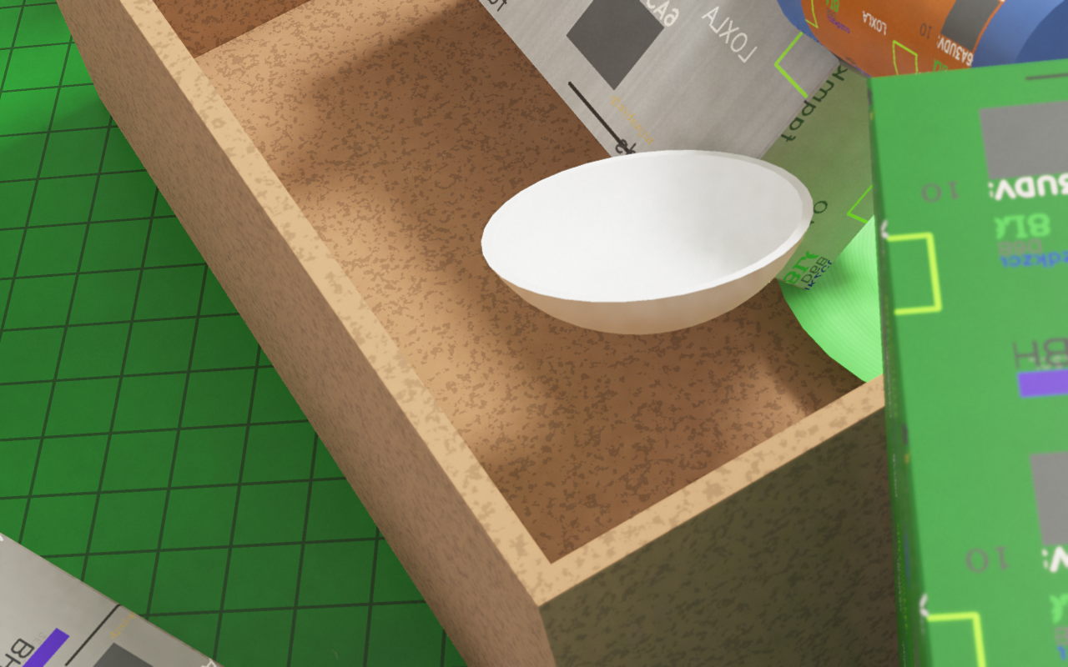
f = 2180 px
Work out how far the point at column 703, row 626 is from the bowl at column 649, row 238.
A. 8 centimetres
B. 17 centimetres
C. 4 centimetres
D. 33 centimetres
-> B
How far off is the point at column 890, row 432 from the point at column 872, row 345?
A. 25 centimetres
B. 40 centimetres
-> A
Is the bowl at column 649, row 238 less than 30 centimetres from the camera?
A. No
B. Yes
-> A
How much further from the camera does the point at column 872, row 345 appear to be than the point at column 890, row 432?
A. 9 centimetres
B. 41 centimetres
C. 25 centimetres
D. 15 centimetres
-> C
